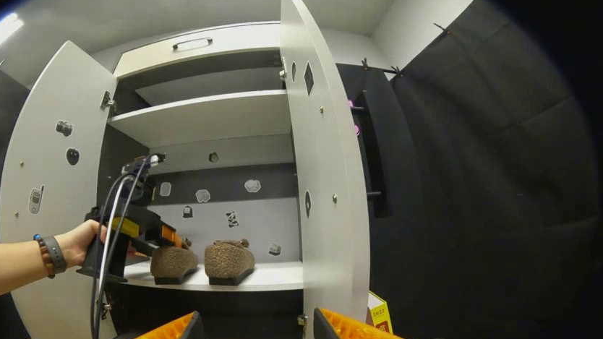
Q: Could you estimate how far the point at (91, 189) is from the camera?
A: The point at (91, 189) sits about 35 centimetres away.
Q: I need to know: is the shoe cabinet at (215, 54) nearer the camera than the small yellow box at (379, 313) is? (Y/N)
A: N
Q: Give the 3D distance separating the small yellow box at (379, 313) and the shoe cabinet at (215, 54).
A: About 77 centimetres apart.
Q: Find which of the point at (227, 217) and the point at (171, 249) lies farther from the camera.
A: The point at (227, 217) is further away.
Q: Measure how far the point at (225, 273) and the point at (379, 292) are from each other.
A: About 63 centimetres.
